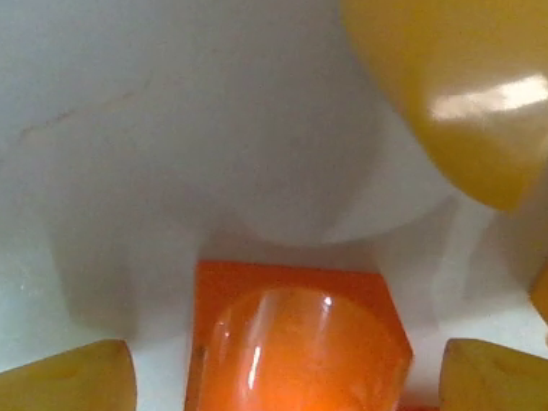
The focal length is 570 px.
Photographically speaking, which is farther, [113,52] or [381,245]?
[381,245]

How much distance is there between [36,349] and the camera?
9.9 cm

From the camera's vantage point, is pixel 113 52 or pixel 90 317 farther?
pixel 90 317

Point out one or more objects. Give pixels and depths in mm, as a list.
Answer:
- curved yellow brick (508, 2): 44 mm
- orange arch brick (299, 382): 91 mm

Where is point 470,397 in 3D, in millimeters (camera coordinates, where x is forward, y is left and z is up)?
(83, -28, -27)

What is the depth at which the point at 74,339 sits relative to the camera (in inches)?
3.87

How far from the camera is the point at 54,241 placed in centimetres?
8.8

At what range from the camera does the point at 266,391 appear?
9.1cm

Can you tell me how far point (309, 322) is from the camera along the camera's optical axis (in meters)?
0.09

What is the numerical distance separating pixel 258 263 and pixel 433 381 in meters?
0.04

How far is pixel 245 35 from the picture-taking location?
0.07 metres

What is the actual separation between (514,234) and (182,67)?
0.06m

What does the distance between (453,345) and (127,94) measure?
0.06 m

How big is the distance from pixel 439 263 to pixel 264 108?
4.2 centimetres

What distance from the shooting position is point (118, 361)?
3.48 inches

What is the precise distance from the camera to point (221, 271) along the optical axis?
0.296 feet

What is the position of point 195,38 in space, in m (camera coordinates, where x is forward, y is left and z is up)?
(0.074, 0.010, 0.022)
